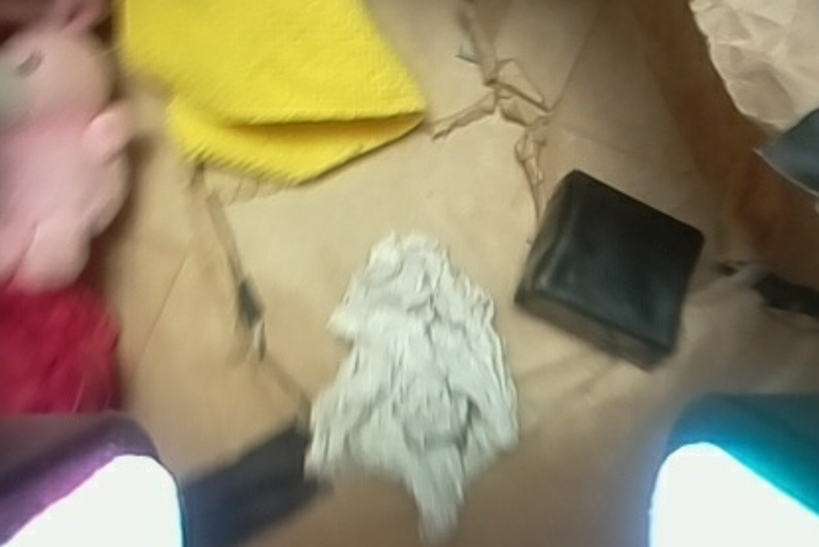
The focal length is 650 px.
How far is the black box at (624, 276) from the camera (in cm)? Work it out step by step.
Actual size ≈ 4.8 cm
Endpoints: (537, 233), (682, 305)
Size in the image = √((682 − 537)² + (305 − 233)²) = 162 px
Distance = focal length × actual size ÷ size in the image = 650 × 4.8 ÷ 162 = 19.3 cm
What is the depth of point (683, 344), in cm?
19.8
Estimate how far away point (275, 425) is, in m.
0.21
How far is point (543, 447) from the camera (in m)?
0.20
